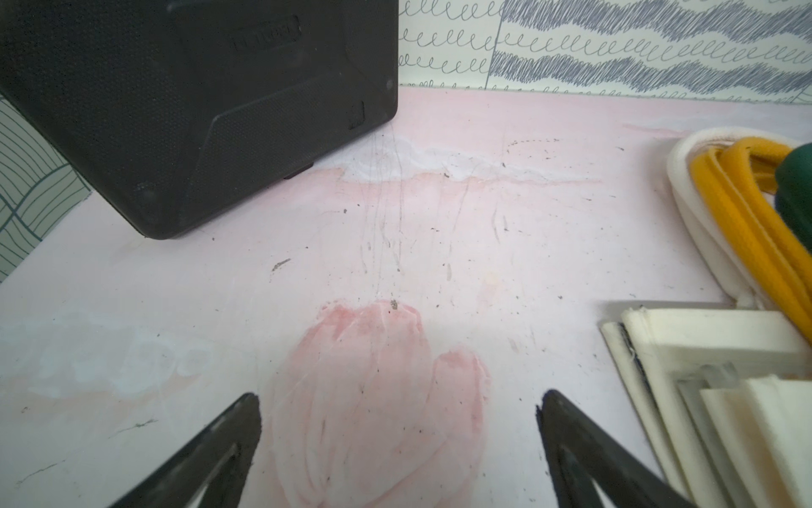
(1) Robot, how far forward along the approach axis is the black case at [190, 99] from your fingertips? (Unit: centimeters) Tell me briefly.
Solution: Around 11.2 cm forward.
(2) Looking at the gripper, is the black case at [190, 99] off to its left or its right? Tell me briefly.
Solution: Left!
(3) For the tool to point directly at the black case at [190, 99], does it move up or down in the camera picture? Answer in a sentence.
Solution: Head up to aim at the black case at [190, 99].
